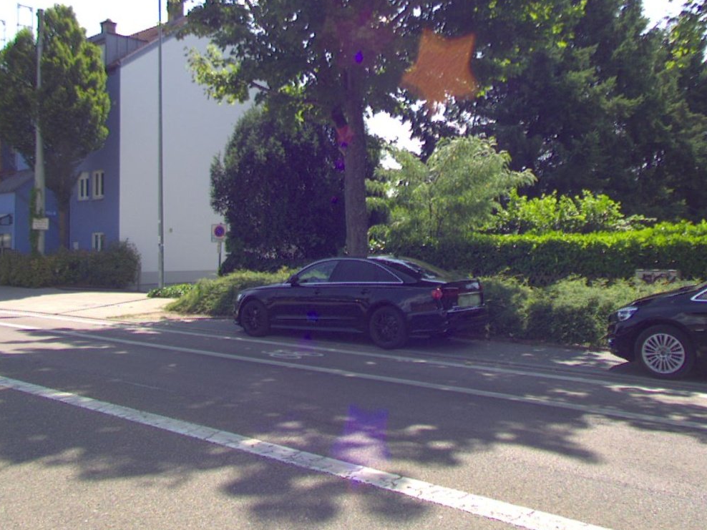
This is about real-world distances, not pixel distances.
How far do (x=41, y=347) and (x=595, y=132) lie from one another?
83.5ft

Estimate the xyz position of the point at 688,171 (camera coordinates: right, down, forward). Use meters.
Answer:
(17.74, -4.86, 38.61)

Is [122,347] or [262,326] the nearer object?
[122,347]

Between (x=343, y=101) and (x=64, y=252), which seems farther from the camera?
(x=64, y=252)

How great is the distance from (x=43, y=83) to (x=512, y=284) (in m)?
20.4

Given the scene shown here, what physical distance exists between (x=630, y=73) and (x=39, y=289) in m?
28.4

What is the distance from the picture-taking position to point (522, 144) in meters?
30.5

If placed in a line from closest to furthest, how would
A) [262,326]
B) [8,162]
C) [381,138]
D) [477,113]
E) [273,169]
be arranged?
1. [262,326]
2. [381,138]
3. [273,169]
4. [477,113]
5. [8,162]

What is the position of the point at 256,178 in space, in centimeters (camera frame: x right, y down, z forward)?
(-289, -252, 2104)

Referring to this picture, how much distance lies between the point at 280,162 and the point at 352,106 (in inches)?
202

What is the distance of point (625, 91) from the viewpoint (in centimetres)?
3598

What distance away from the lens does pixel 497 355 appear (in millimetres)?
10841

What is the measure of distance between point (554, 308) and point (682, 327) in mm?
3498

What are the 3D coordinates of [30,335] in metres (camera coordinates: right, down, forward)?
(-5.83, 1.24, 12.69)

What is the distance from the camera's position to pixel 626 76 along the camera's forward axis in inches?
1416

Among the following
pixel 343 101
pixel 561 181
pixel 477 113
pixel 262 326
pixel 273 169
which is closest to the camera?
pixel 262 326

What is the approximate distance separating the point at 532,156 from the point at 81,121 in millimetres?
18432

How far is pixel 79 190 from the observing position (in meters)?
32.2

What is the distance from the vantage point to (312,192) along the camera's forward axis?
2119 centimetres

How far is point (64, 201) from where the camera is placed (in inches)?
1128

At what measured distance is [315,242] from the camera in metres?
20.9

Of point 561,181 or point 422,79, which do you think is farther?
point 561,181

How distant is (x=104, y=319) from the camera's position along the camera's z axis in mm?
16619
